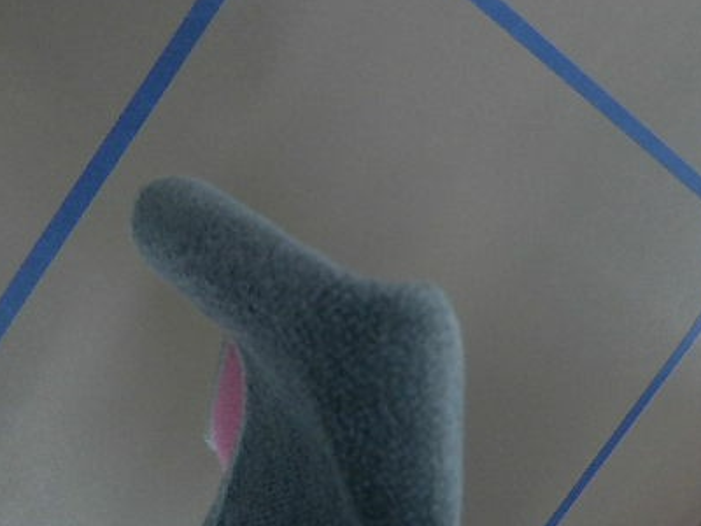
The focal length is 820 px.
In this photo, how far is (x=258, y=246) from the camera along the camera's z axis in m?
0.172

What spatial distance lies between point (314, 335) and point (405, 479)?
31mm

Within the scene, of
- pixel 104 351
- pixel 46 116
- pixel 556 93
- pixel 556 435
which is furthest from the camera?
pixel 556 435

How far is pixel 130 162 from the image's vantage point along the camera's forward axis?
1.173ft

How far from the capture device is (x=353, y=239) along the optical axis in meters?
0.418

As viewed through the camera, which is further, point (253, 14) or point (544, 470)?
point (544, 470)

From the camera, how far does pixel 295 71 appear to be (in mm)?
369

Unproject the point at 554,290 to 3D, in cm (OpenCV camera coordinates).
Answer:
(12.1, 1.6, 48.5)

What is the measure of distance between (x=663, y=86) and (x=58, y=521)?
0.398 meters

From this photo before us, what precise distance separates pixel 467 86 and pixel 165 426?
0.755 feet

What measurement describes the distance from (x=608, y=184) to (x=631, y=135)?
0.031m

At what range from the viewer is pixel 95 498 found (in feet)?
1.388

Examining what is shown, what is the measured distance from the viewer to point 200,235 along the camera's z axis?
0.590 feet

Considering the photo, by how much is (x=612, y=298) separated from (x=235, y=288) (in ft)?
1.267

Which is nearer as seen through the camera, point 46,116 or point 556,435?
point 46,116

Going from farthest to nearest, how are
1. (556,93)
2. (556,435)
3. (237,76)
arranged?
(556,435) → (556,93) → (237,76)

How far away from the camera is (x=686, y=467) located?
1.994 ft

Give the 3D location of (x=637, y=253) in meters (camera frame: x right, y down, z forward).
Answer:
(0.176, -0.006, 0.499)

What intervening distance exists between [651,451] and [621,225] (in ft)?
0.628

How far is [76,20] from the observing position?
0.325m

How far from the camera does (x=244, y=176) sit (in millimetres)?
381

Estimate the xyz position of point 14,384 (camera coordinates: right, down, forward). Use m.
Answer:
(-0.154, 0.056, 0.380)

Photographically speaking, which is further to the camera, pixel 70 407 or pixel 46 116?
pixel 70 407
